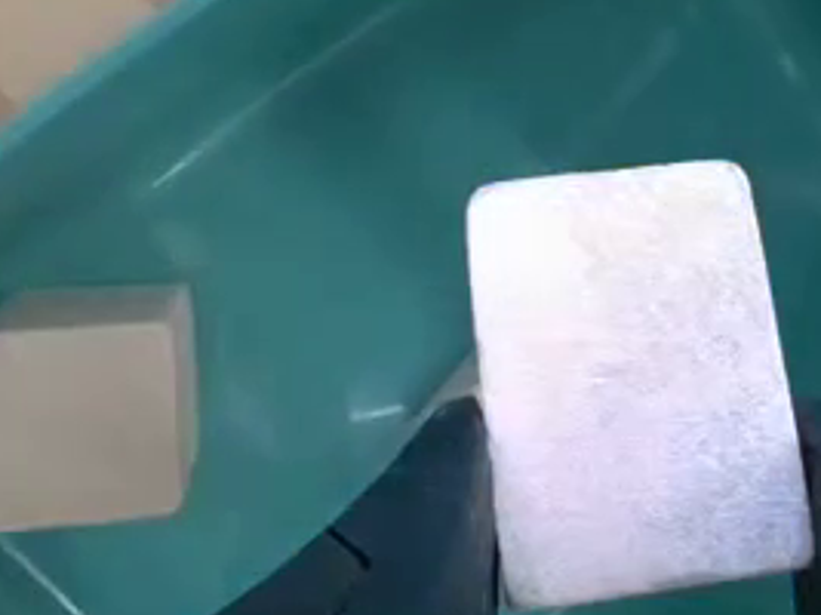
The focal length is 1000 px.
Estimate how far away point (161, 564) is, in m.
0.179
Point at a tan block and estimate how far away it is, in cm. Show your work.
Location: (72, 364)
Endpoints: (68, 289), (82, 525)
Apparent span = √((82 − 68)² + (525 − 289)²) = 236 px
Physical span ≈ 3.7 cm
Depth = focal length × physical span / apparent span = 1000 × 3.7 / 236 = 15.7 cm
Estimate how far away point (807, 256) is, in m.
0.198
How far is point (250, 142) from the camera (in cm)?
17.0
